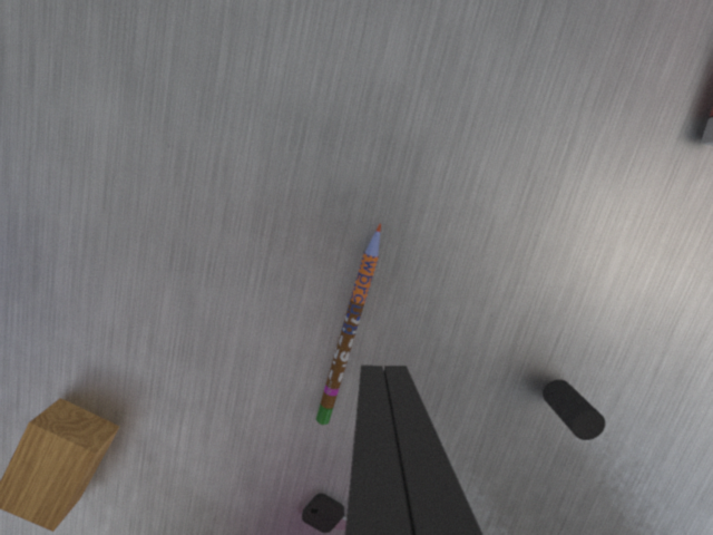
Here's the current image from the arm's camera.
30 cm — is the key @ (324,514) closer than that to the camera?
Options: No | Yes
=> Yes
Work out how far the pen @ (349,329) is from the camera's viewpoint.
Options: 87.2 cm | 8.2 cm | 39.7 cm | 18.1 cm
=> 18.1 cm
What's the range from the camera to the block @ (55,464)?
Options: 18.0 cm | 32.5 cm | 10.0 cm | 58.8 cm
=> 18.0 cm
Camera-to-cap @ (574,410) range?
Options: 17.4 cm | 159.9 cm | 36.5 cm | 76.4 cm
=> 17.4 cm
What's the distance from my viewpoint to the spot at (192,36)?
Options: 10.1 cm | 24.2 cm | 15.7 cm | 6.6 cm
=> 15.7 cm
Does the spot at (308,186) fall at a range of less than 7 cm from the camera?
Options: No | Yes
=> No
